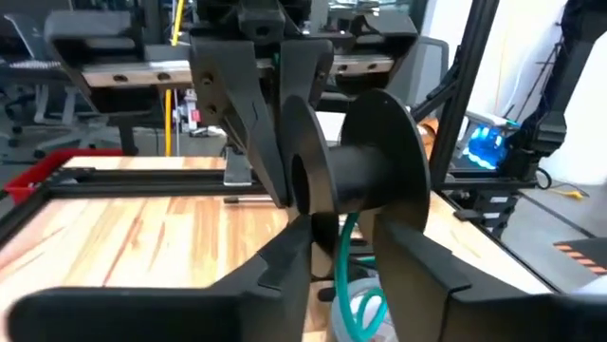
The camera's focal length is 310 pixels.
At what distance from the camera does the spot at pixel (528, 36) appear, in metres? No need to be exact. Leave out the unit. 2.9
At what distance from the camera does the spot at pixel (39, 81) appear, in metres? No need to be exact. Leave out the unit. 1.5
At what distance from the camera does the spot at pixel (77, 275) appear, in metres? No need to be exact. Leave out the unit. 0.4
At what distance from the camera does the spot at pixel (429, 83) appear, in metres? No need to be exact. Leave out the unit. 1.6
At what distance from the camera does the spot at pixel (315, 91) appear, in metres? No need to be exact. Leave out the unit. 0.2
